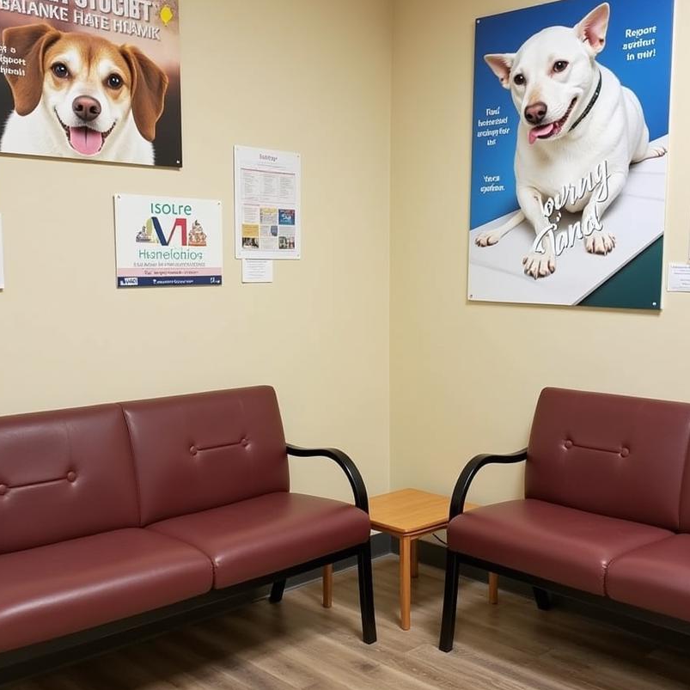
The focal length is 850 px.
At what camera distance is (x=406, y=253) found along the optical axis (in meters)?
4.07

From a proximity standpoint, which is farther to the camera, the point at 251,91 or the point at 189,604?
the point at 251,91

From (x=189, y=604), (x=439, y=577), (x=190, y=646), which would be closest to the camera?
(x=189, y=604)

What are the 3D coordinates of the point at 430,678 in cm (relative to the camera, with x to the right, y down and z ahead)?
(30, 115, 291)

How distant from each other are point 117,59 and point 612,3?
188 cm

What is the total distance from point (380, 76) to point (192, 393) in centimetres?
179

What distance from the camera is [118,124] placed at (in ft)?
10.2

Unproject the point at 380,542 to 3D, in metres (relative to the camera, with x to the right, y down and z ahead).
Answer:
(0.17, 0.97, 4.16)

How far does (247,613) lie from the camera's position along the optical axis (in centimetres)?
349

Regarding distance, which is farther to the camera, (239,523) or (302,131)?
(302,131)

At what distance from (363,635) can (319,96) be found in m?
2.28

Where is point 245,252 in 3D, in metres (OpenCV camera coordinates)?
(-0.42, -0.39, 3.53)

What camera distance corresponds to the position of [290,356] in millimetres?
3745

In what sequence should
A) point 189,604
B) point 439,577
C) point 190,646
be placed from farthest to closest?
point 439,577, point 190,646, point 189,604

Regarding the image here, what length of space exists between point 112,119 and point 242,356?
1.08m

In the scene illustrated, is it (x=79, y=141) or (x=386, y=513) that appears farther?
(x=386, y=513)

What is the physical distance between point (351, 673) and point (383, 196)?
86.3 inches

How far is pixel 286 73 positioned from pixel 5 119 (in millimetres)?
1256

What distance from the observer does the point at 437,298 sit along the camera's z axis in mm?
3943

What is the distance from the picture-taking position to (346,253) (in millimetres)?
3934

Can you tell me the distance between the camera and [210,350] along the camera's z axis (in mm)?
3463

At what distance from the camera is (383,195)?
410cm

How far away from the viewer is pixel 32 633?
225 centimetres
